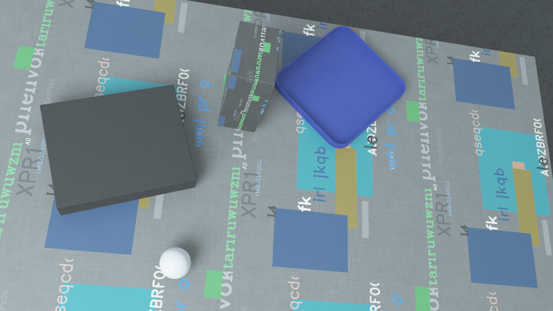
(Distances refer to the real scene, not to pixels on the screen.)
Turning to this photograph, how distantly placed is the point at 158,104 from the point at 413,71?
458 millimetres

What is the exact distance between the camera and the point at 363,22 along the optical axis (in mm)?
1773

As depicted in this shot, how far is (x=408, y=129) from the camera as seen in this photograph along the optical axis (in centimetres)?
94.0

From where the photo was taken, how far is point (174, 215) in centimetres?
80.6

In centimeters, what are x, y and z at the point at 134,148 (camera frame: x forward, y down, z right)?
(79.0, -1.0, -20.3)

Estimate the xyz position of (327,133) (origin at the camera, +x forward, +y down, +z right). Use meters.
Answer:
(0.902, -0.036, 0.083)

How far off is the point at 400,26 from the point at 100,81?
3.943 ft

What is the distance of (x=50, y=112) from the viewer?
78.3cm

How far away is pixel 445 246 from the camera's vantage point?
877 mm

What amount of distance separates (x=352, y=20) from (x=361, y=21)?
31 mm

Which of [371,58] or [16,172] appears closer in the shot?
[16,172]

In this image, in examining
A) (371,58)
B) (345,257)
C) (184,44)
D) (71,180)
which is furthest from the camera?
(371,58)

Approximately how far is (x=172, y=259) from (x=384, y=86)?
0.470 metres

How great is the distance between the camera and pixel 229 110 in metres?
0.814

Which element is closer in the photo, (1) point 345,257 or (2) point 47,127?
(2) point 47,127

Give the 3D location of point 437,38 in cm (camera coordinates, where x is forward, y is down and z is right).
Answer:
(181.2, -38.5, 52.9)

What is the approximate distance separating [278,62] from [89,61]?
30.6 cm

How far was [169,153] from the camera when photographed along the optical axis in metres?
0.797

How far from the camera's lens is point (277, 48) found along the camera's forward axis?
75.0 cm

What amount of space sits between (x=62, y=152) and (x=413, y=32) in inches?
52.62

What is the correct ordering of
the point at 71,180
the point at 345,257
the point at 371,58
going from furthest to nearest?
the point at 371,58, the point at 345,257, the point at 71,180

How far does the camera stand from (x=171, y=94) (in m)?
0.831
